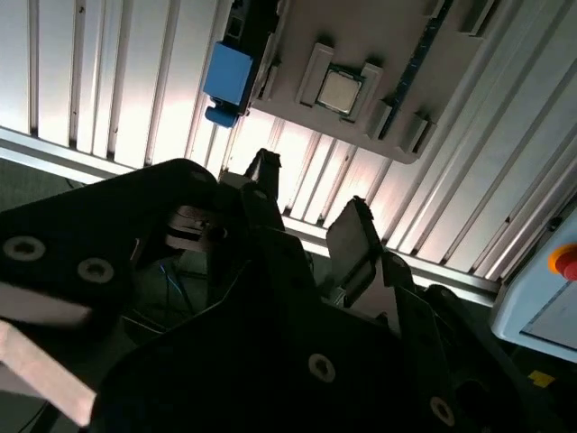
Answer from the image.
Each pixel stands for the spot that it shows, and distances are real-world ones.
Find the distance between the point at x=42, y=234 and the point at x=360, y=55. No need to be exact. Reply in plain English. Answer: approx 31 cm
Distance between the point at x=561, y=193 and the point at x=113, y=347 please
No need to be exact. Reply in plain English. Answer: It comes to 46 cm.
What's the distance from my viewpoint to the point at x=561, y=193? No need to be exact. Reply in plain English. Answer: 38 cm or so.
